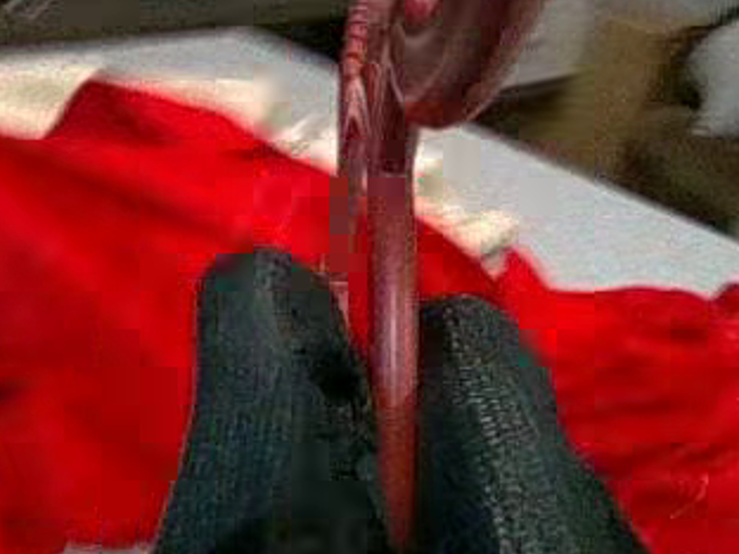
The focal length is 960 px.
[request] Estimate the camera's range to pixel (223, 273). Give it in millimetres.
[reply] 87 mm
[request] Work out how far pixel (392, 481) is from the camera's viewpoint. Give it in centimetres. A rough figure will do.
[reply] 7 cm
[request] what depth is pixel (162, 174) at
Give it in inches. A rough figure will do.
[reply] 15 in
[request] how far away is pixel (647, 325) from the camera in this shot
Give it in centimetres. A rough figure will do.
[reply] 44 cm
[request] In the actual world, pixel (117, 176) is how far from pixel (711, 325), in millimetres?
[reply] 269 mm
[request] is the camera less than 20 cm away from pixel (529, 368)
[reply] Yep
